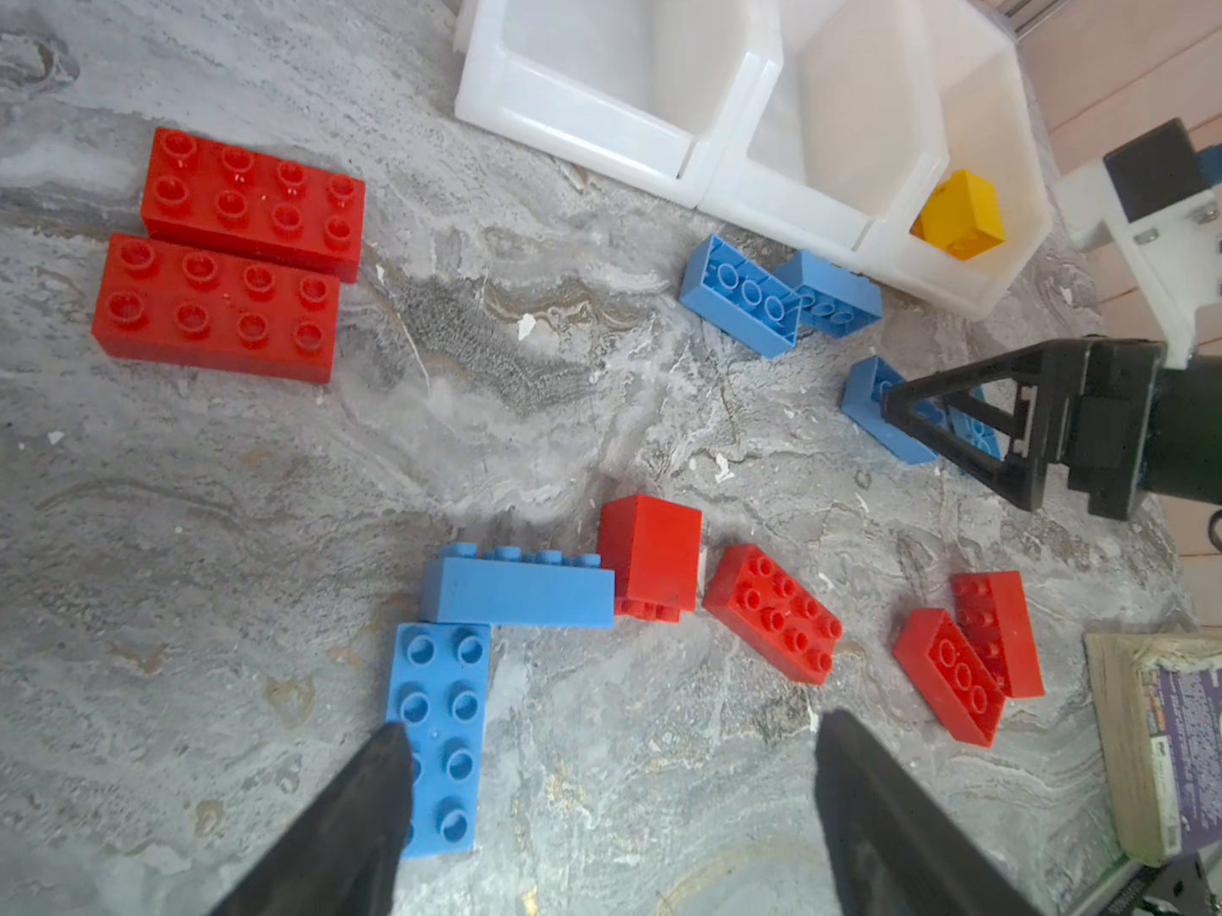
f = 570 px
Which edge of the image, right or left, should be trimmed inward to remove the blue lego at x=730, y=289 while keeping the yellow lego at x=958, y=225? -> Left.
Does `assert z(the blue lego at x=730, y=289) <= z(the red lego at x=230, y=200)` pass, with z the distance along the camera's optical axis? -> No.
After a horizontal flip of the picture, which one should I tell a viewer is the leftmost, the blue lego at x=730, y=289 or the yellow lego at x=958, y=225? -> The yellow lego.
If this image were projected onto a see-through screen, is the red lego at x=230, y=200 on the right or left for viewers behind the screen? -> Right.
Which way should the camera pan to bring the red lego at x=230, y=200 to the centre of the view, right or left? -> Left.
